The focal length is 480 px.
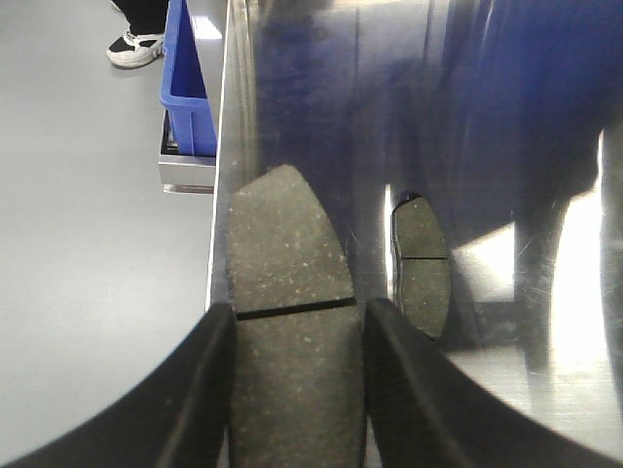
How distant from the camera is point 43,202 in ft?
3.987

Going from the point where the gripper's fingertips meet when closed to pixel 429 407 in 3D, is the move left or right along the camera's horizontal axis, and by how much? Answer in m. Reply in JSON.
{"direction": "right", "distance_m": 0.020}

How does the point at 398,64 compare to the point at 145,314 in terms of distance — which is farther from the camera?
the point at 145,314

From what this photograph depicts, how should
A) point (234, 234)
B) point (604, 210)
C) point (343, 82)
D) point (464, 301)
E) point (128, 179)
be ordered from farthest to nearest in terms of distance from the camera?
point (128, 179) → point (343, 82) → point (604, 210) → point (464, 301) → point (234, 234)

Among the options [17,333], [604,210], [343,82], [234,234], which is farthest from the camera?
[17,333]

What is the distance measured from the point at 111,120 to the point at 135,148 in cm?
12.3

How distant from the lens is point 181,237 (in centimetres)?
118.3

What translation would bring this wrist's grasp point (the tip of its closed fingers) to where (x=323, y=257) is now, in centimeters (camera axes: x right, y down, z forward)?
(0.7, -1.8, 0.5)

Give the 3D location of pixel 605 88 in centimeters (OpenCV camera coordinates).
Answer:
(27.6, -10.9, 42.9)

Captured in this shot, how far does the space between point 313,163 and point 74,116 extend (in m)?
1.170

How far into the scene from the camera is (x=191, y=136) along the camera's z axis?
0.820 m

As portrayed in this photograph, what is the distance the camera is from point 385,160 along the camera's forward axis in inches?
15.19

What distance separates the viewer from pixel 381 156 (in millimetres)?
387

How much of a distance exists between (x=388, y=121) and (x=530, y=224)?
136mm

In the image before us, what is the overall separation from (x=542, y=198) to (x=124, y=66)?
1344 millimetres

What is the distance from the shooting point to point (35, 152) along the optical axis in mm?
1284

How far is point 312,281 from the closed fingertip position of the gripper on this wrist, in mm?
13

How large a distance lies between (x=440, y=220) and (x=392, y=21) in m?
0.214

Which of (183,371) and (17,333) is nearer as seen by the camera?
(183,371)

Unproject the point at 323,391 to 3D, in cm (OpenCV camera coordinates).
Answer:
(0.6, 4.0, 10.8)

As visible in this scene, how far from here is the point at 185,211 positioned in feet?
3.994

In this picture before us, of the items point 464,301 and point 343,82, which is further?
point 343,82

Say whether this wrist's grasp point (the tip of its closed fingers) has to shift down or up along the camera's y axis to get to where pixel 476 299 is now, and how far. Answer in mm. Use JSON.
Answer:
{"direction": "down", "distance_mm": 31}

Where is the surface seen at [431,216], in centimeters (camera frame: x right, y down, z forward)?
(10.1, 0.4, 35.8)

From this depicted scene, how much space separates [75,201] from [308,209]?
48.02 inches

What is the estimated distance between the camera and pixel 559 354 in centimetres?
31.5

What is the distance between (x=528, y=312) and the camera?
0.328 m
